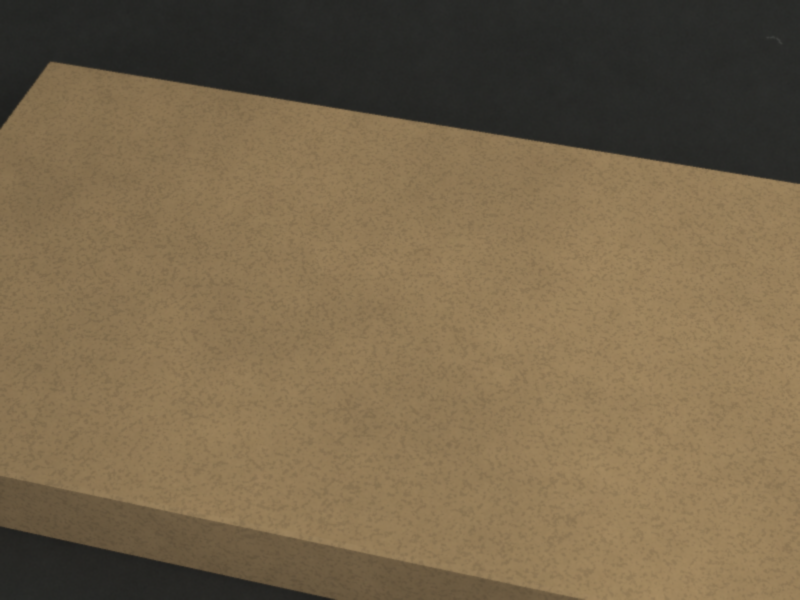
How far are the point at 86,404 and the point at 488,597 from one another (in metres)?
0.095

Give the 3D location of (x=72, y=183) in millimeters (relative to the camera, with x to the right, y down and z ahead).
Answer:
(-82, -29, 344)

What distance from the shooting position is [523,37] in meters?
0.432

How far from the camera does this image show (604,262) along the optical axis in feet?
1.076

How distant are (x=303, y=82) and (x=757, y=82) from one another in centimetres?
13.9

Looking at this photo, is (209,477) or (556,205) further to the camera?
(556,205)

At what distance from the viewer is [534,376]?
30.1 cm

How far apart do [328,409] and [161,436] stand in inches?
1.40

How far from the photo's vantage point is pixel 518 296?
319 millimetres

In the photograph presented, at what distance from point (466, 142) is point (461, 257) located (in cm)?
4.5

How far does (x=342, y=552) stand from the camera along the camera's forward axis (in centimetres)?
26.9

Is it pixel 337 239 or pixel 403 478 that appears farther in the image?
pixel 337 239

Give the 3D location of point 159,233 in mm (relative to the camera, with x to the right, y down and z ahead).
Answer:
(-58, -16, 331)

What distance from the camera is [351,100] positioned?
0.406 metres

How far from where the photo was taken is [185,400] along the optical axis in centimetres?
29.3

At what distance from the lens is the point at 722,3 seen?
17.68 inches

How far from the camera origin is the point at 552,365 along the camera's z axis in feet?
0.995

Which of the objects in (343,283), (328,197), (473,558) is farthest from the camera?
(328,197)

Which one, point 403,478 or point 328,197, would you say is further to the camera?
point 328,197

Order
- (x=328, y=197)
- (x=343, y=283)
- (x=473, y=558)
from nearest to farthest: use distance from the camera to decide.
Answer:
1. (x=473, y=558)
2. (x=343, y=283)
3. (x=328, y=197)

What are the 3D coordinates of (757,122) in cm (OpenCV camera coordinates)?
(10.5, -5.2, 40.3)

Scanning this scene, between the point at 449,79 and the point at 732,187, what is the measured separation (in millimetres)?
103

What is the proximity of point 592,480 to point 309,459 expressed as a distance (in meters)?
0.058
